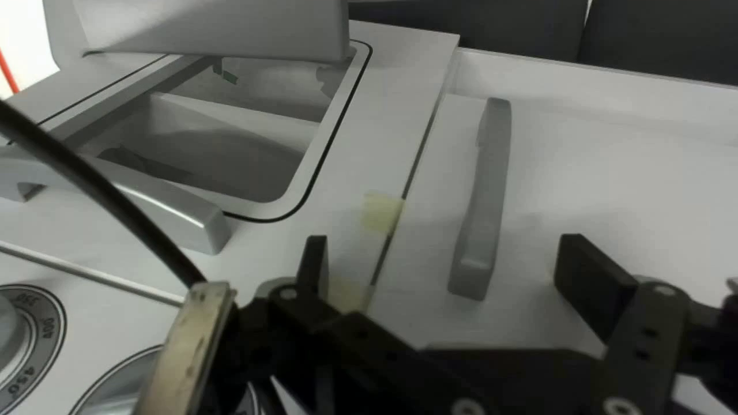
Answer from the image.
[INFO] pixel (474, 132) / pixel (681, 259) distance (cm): 12.9
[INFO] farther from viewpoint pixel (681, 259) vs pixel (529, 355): pixel (681, 259)
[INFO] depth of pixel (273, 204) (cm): 19.6
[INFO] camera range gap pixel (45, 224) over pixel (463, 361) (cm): 9.0
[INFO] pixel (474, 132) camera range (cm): 26.9
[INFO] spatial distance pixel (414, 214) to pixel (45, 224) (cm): 16.3
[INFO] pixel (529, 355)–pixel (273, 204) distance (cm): 13.6
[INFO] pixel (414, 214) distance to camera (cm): 20.9
